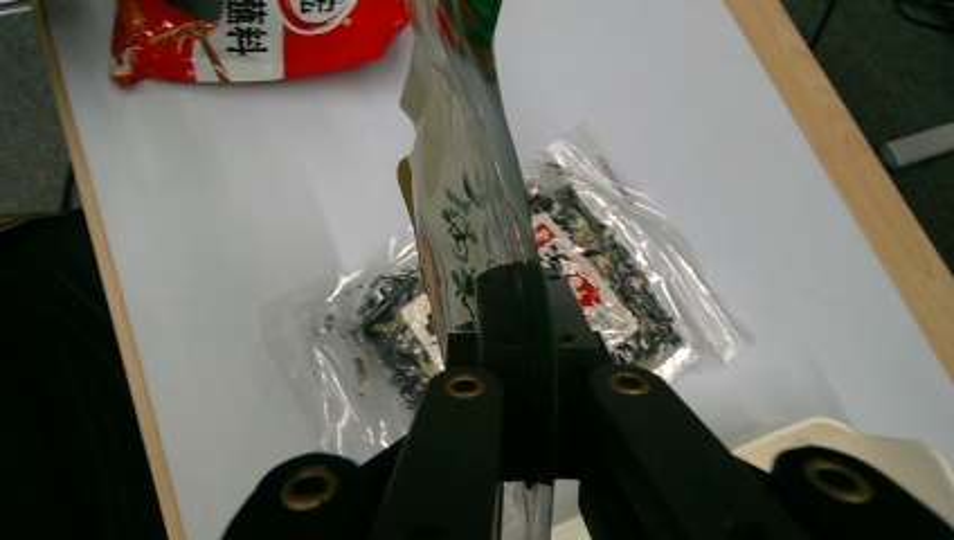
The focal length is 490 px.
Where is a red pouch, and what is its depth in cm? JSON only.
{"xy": [183, 39], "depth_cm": 33.2}
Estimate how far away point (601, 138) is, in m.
0.369
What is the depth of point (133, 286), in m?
0.302
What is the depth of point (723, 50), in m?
0.404
